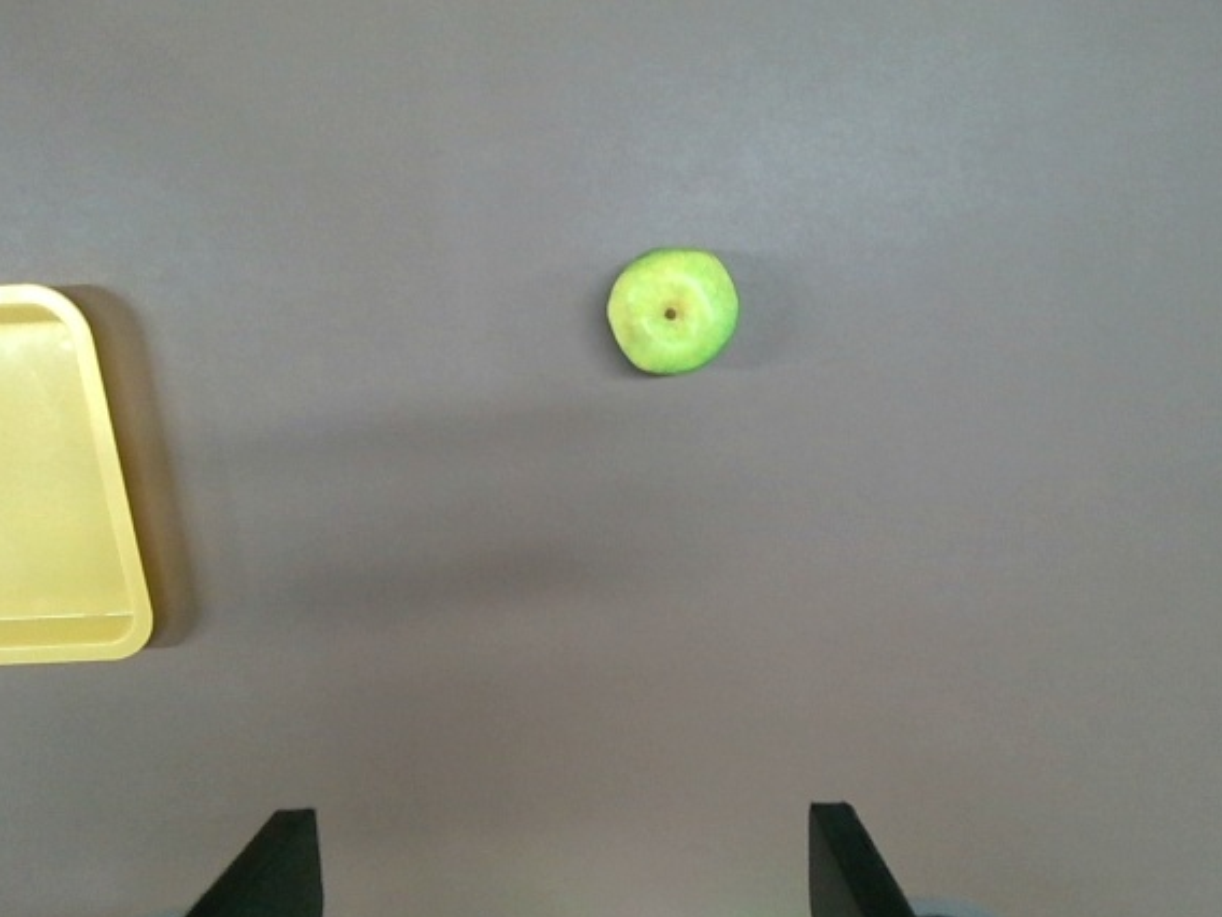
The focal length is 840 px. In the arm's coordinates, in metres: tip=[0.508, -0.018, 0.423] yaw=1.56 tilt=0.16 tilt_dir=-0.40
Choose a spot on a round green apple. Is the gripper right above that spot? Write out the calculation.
Round green apple: at (674, 304)
Going straight down, the gripper lands at: (634, 445)
Error right in the picture ≈ 0.026 m
Error up in the picture ≈ 0.095 m
Picture right, in the arm's axes = (cos(yaw), sin(yaw)) = (cos(1.56), sin(1.56)) = (0.011, 1.000)
Picture up, in the arm's axes = (-sin(yaw), cos(yaw)) = (-1.000, 0.011)
Move = error right · picture right + error up · picture up = 0.026 · (0.011, 1.000) + 0.095 · (-1.000, 0.011) = (-0.095, 0.027) m
New position = tip + move = (0.508, -0.018) + (-0.095, 0.027) = (0.413, 0.009) m
Length of the move = √((-0.095)² + 0.027²) = 0.099 m
Lined up (within 0.02 m)? 0.099 ≥ 0.02, so no
